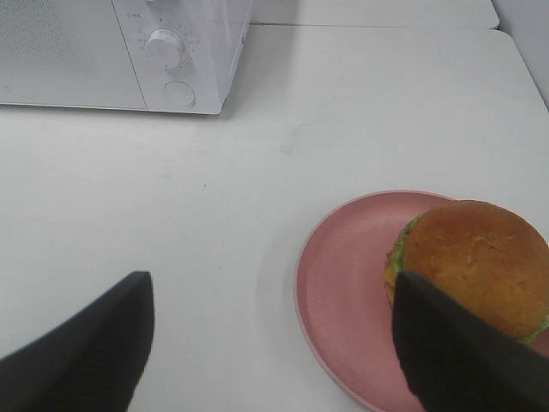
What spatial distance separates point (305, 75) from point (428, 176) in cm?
23.2

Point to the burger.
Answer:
(476,262)

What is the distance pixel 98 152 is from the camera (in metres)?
0.506

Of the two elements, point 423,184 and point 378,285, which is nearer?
point 378,285

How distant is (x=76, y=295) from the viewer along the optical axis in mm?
383

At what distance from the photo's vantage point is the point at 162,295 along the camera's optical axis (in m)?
0.379

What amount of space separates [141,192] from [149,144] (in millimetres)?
76

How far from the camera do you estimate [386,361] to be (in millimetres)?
327

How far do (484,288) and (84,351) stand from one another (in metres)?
0.254

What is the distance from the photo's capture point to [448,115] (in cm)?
52.7

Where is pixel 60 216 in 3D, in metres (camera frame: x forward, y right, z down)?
(0.444, -0.220, 0.027)

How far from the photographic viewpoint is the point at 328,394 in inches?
12.61

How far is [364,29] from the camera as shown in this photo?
0.668m

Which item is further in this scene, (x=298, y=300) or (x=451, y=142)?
(x=451, y=142)

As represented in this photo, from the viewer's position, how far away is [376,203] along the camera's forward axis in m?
0.409

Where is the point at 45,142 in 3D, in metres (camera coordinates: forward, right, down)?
(0.523, -0.277, -0.058)

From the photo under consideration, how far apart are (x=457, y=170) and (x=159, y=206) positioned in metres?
0.321

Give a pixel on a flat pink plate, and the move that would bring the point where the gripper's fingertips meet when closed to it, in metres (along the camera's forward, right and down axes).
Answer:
(343, 293), offset (0.244, 0.058, 0.056)

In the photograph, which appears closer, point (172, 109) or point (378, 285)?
point (378, 285)
